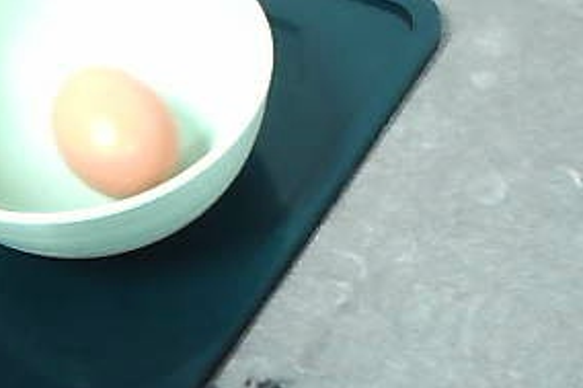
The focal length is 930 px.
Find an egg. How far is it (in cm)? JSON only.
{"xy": [113, 130], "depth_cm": 32.9}
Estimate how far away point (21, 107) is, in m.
0.362
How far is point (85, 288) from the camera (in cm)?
33.2
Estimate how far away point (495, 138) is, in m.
0.361
